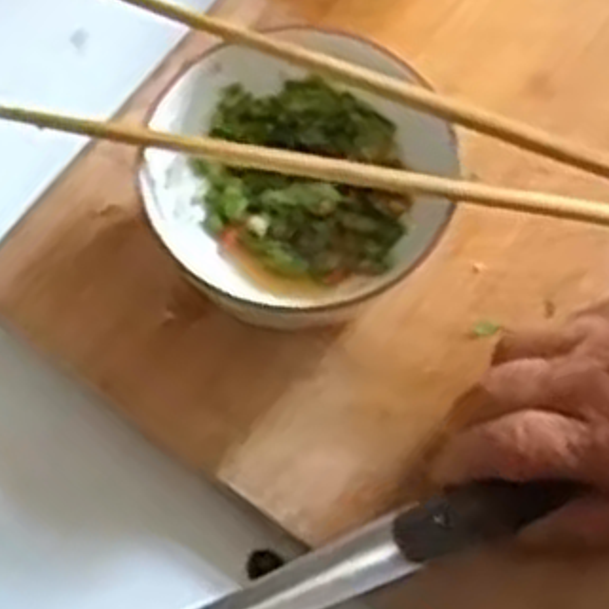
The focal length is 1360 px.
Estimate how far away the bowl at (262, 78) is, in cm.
52.4
